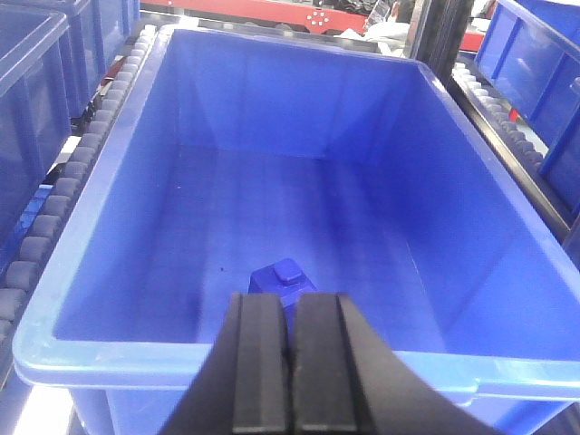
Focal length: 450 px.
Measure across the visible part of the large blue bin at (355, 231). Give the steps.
Real size: about 35.3 cm
Endpoints: (63, 231), (547, 231)
Apparent size = 547 - 63 = 484 px
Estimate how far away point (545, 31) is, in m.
0.749
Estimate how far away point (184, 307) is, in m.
0.441
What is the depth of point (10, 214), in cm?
47.6
